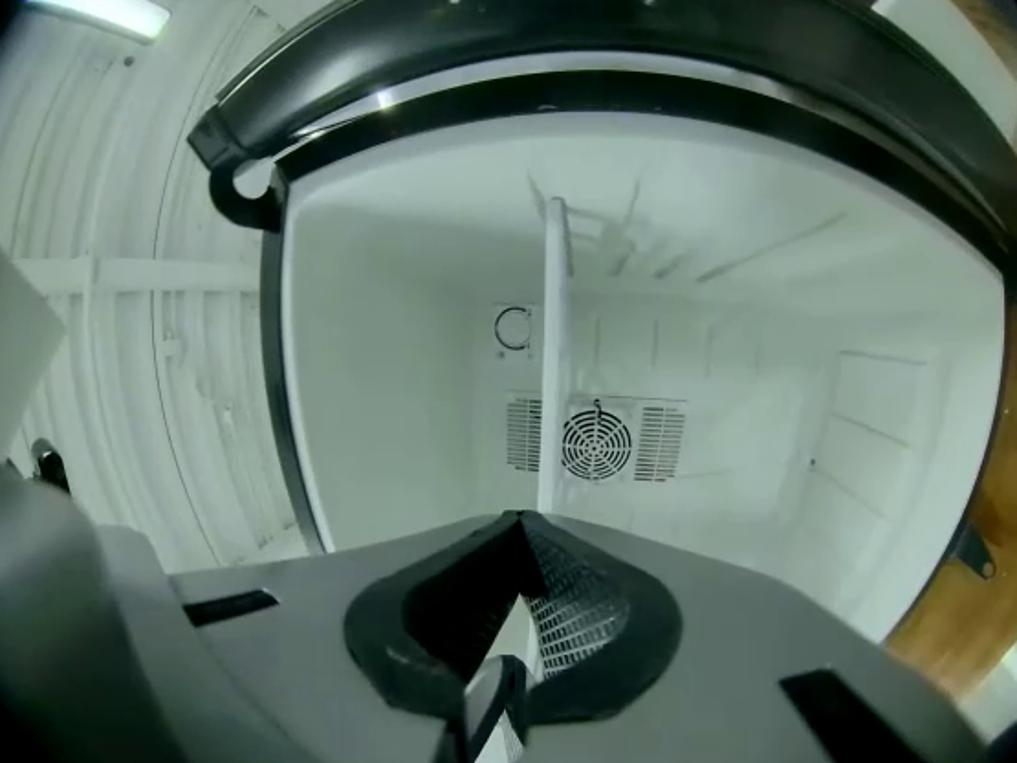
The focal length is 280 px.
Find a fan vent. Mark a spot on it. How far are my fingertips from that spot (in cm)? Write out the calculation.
Where the fingertips would meet: at (501, 504), depth ≈ 10.7 cm
Fan vent: at (598, 441), depth ≈ 28.9 cm
Ahead = object depth - fingertip depth = 28.9 - 10.7 = 18.2 cm
Right of the fingertips ≈ 9.3 cm
Down from the fingertips ≈ 1.9 cm
Straight-line distance = sqrt(ahead^2 + right^2 + down^2) = sqrt(18.2^2 + 9.3^2 + 1.9^2) = 20.5 cm
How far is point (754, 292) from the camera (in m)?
0.221
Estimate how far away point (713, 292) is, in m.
0.239
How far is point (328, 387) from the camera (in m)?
0.139
